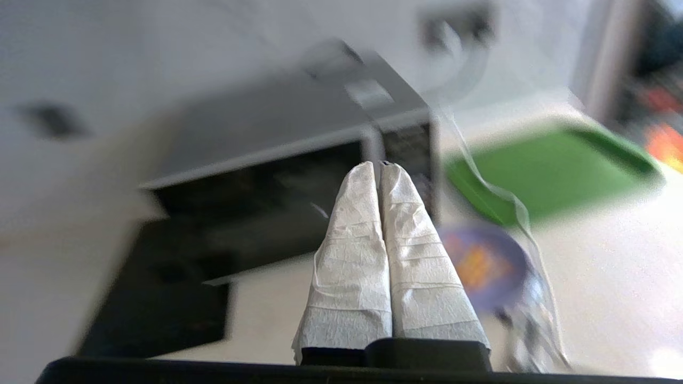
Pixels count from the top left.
spatial distance the microwave @ (288,160) to the surface at (220,290): 324 millimetres
range to the surface at (293,213): 623 millimetres
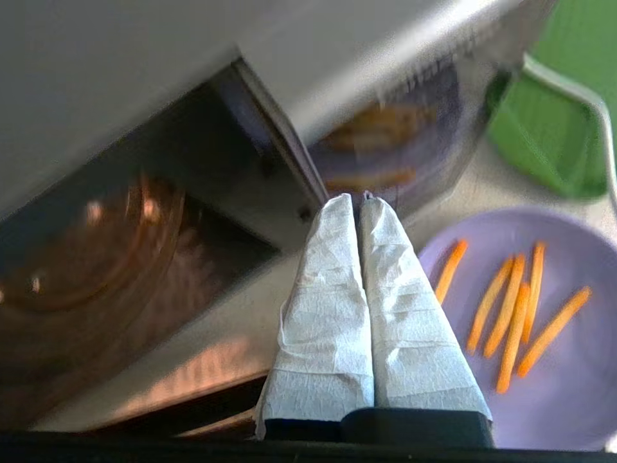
spatial distance the plate @ (596,386) to the surface at (92,229): 423 millimetres
range to the plate @ (596,386): 315 millimetres
